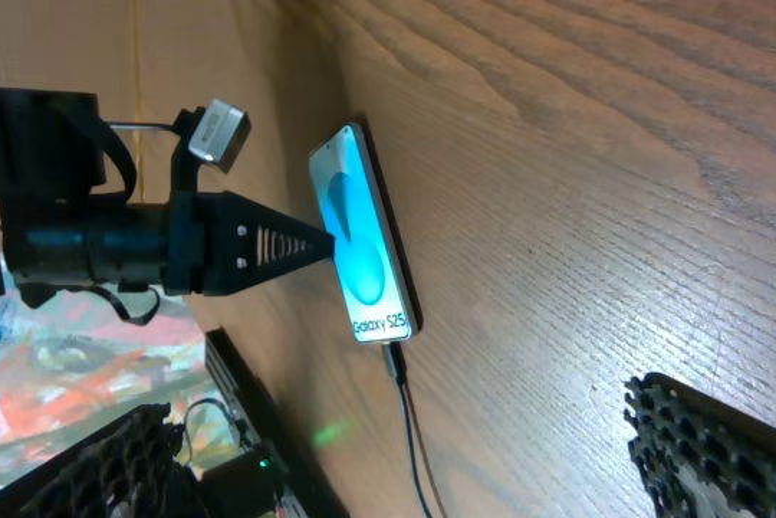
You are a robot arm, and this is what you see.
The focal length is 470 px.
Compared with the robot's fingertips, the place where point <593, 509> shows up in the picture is lower.
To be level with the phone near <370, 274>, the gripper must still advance 20.7cm.
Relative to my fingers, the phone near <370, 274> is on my left.
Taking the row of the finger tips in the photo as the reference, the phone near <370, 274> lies above it.
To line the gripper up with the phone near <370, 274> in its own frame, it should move 1.1cm to the left and 6.9cm down.
